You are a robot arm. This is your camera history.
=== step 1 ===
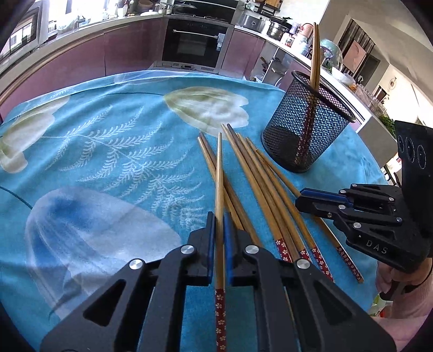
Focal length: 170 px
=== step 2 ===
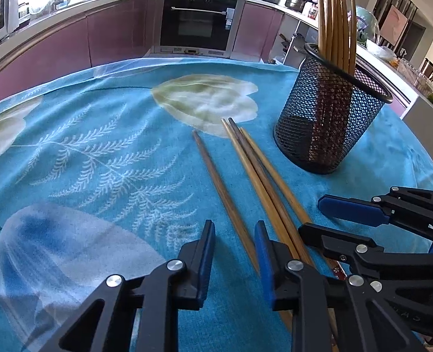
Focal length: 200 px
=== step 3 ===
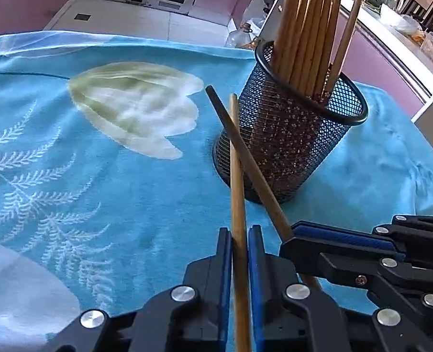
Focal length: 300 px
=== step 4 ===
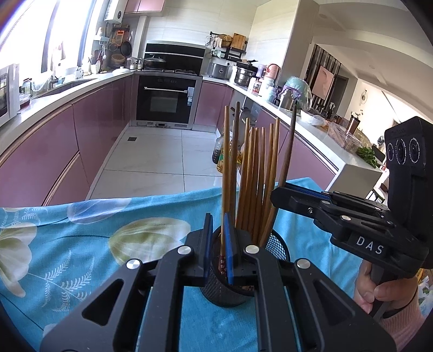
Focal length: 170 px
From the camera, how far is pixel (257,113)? 132.9 centimeters
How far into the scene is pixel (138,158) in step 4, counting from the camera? 156.0 centimeters
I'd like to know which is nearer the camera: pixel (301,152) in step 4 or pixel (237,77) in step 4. pixel (301,152) in step 4
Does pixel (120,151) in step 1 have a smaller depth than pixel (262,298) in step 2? no
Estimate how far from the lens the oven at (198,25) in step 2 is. 175.2 centimeters
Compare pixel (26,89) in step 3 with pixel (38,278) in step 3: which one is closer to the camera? pixel (38,278) in step 3
